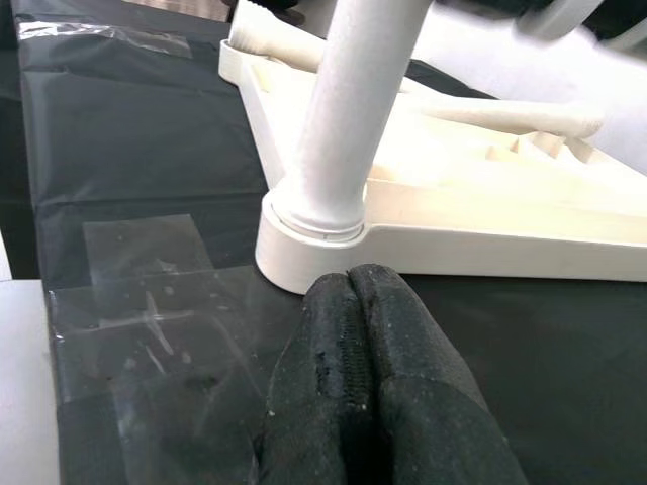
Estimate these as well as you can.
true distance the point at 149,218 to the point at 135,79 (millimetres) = 216
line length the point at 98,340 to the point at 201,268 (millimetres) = 56
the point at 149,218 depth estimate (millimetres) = 210
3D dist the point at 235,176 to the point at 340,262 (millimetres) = 129
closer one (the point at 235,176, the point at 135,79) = point at 235,176
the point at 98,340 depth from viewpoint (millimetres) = 143
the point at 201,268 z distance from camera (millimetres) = 190
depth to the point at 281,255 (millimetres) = 169
